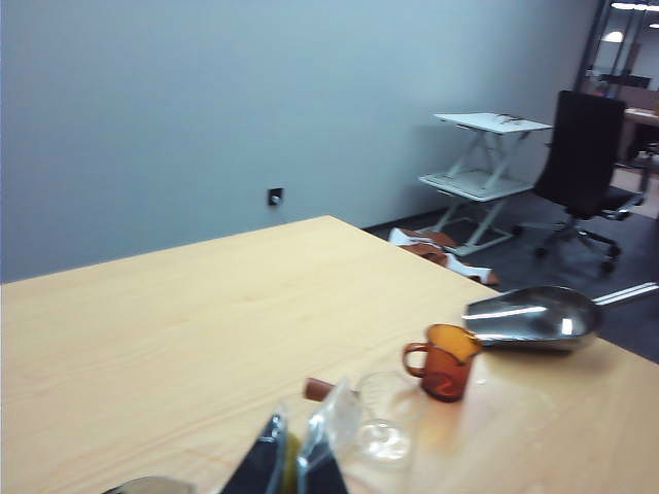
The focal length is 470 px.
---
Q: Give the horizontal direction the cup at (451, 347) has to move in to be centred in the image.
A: left
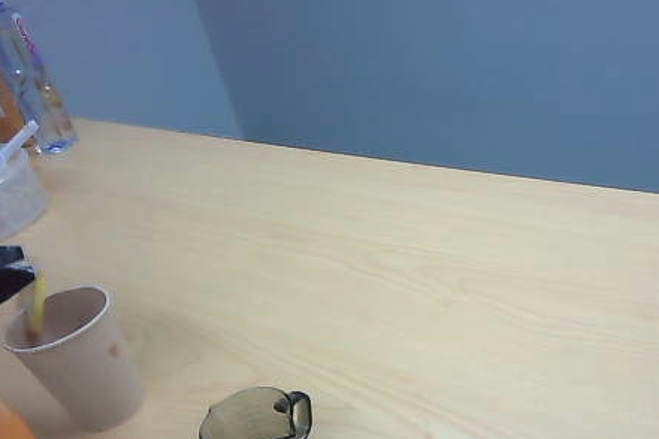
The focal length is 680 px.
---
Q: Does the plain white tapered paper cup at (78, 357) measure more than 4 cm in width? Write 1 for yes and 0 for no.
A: 1
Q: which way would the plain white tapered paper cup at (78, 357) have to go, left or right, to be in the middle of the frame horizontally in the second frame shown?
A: right
